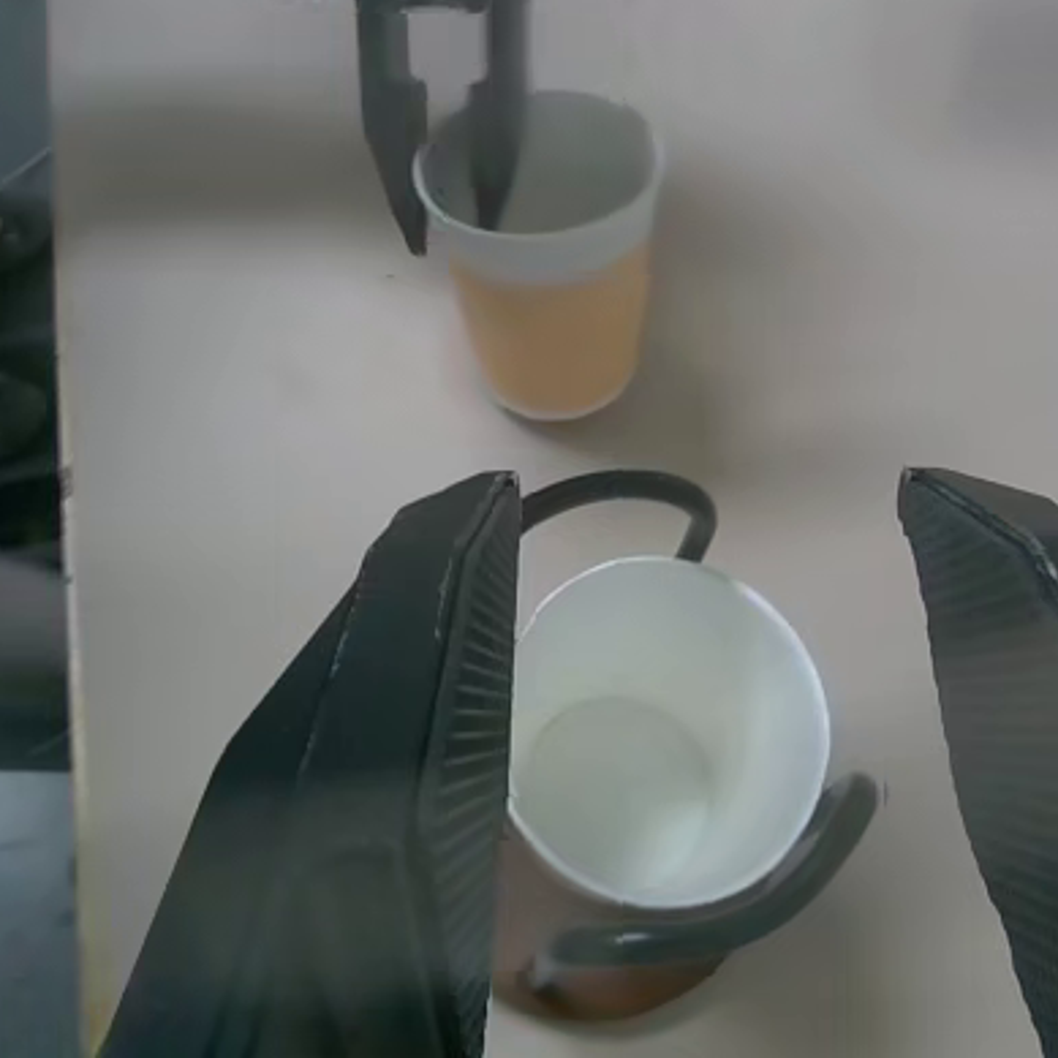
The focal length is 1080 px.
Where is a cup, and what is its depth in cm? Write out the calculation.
Pixel: (553, 281)
Opposite edges: (458, 285), (654, 220)
Apparent span = sqrt((654 - 458)**2 + (285 - 220)**2) = 206 px
Physical span ~ 6.0 cm
Depth = focal length * physical span / apparent span = 1080 * 6.0 / 206 = 31.5 cm
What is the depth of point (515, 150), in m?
0.31
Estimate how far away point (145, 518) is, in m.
0.33
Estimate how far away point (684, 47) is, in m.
0.46
